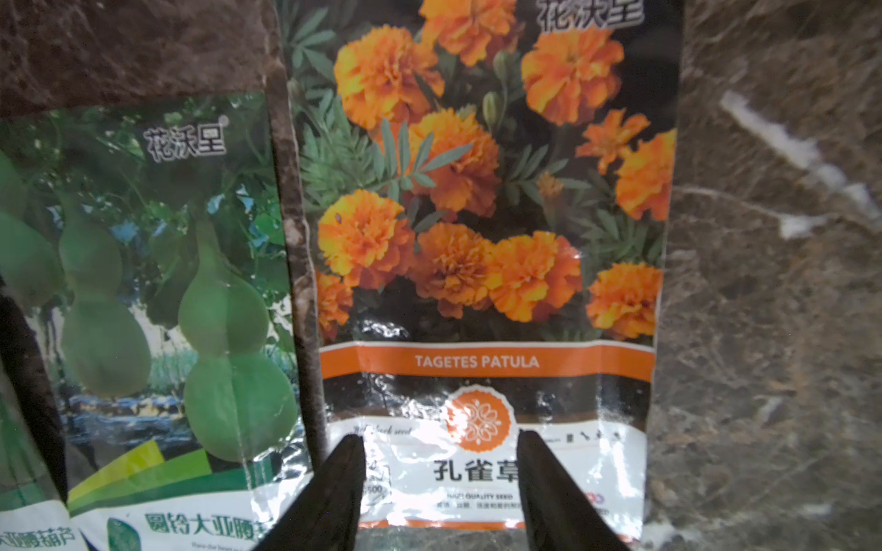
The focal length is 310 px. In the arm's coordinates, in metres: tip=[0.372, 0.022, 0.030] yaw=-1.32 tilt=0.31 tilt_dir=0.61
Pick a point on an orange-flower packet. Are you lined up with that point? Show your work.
Orange-flower packet: pixel (477, 190)
Going straight down, the gripper lands at: (445, 419)
Error right in the picture ~ 0.009 m
Error up in the picture ~ 0.074 m
Picture right, in the arm's axes = (cos(yaw), sin(yaw)) = (cos(-1.32), sin(-1.32)) = (0.248, -0.969)
Picture up, in the arm's axes = (-sin(yaw), cos(yaw)) = (0.969, 0.248)
Move = error right * picture right + error up * picture up = 0.009 * (0.248, -0.969) + 0.074 * (0.969, 0.248) = (0.074, 0.010) m
New position = tip + move = (0.372, 0.022) + (0.074, 0.010) = (0.446, 0.032) m
Length of the move = sqrt(0.074**2 + 0.010**2) = 0.075 m
Lined up (within 0.02 m)? 0.075 >= 0.02, so no
